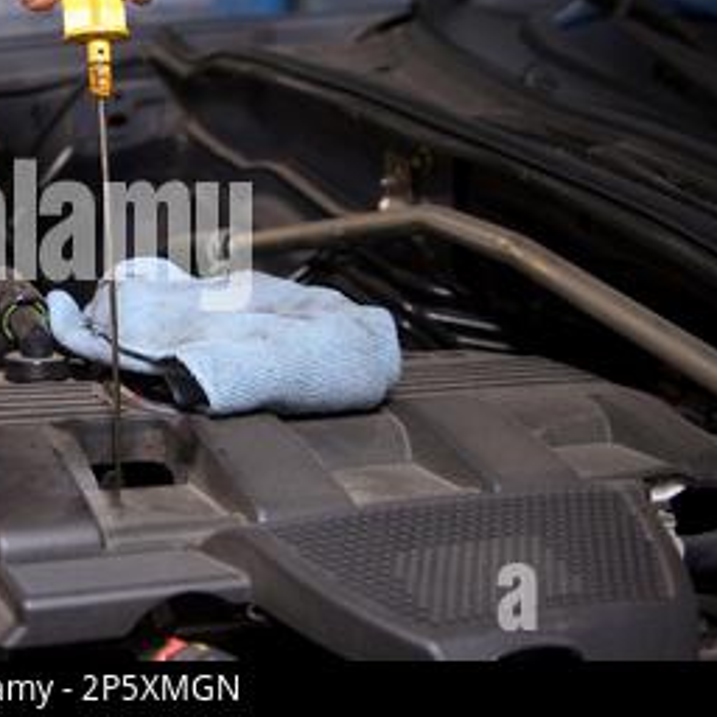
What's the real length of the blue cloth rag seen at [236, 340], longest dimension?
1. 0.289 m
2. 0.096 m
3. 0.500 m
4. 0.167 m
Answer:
4
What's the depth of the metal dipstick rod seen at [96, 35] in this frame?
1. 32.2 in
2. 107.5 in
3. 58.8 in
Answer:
1
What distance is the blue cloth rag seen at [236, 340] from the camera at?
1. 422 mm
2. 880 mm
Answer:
2
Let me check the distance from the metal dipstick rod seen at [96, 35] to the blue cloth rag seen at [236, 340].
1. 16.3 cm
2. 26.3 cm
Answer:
1
